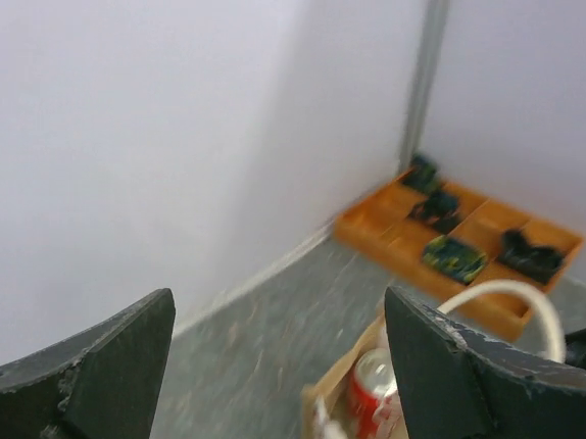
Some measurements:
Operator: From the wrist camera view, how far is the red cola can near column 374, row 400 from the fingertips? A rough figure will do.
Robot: The straight-line distance between the gripper tips and the red cola can near column 374, row 400 is 12 inches.
